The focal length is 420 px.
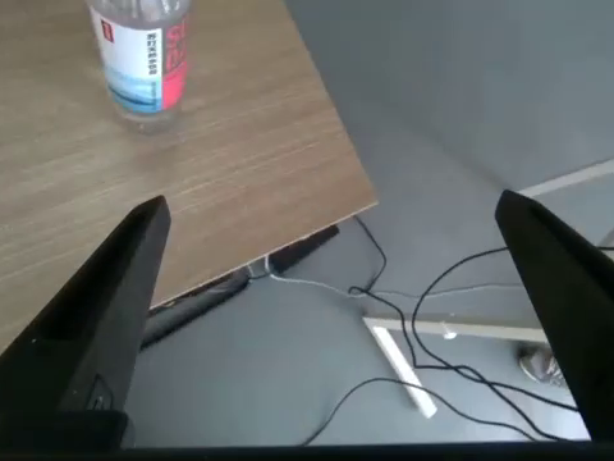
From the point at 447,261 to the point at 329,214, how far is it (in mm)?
1049

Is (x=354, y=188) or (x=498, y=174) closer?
(x=354, y=188)

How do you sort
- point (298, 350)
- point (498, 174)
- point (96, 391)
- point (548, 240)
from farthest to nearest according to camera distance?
point (498, 174) > point (298, 350) > point (548, 240) > point (96, 391)

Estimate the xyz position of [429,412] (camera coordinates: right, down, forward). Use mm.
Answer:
(352, 527, 1206)

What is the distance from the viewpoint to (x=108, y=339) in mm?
78

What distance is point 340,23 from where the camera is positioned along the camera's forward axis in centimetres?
141.6

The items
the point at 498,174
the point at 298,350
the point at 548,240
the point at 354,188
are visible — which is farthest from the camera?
the point at 498,174

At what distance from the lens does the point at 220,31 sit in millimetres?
394

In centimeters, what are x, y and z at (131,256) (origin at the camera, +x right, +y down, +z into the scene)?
(-3.9, 0.6, 9.2)

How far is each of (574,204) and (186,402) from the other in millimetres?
1540

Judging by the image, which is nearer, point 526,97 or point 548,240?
point 548,240

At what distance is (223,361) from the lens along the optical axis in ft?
3.52

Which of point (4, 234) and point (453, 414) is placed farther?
point (453, 414)

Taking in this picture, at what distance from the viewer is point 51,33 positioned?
1.118ft

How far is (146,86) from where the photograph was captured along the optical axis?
0.885 feet

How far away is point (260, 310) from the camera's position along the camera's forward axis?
1.14 metres

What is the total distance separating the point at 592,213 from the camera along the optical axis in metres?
1.62

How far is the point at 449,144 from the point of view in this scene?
1.46m

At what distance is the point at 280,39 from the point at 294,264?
83.6cm

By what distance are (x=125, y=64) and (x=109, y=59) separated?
0.042ft

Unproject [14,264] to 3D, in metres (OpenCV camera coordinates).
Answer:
(-0.220, 0.025, 0.304)

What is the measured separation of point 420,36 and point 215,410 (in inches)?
55.12

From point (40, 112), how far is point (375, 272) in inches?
41.57
